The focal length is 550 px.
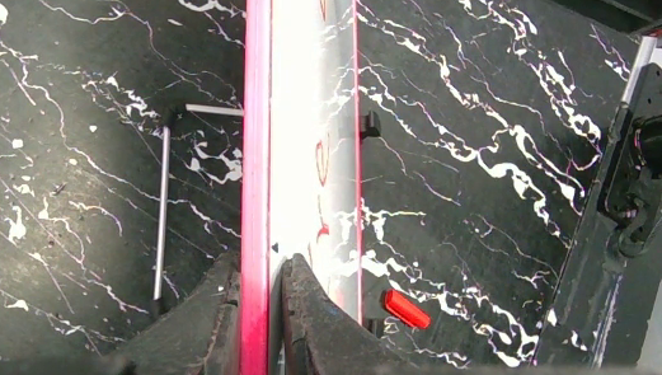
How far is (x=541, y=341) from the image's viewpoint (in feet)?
1.681

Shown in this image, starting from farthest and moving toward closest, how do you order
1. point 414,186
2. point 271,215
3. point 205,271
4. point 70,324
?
point 414,186, point 205,271, point 70,324, point 271,215

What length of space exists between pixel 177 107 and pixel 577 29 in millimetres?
444

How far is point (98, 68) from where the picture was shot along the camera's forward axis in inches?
14.35

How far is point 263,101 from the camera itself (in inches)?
5.06

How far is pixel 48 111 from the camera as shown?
0.345 metres

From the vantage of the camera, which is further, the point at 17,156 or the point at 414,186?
the point at 414,186

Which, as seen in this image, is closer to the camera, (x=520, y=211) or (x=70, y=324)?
(x=70, y=324)

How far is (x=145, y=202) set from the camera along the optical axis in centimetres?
36.5

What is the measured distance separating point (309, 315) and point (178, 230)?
29.6 cm

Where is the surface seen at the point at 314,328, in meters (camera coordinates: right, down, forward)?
(-0.003, 0.023, 0.089)

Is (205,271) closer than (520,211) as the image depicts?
Yes

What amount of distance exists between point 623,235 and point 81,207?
0.512 meters

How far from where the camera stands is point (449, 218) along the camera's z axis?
48.7 cm

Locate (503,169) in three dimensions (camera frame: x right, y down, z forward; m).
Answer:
(0.157, -0.016, 0.526)

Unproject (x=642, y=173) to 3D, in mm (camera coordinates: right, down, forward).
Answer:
(320, -14, 604)

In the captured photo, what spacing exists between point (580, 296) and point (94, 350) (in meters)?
0.439

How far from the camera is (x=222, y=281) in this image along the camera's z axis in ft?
0.372

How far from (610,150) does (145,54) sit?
474 millimetres

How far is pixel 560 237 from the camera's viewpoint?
1.792ft

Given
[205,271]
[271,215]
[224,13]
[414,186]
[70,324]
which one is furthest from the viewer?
[414,186]

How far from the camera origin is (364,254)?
440mm
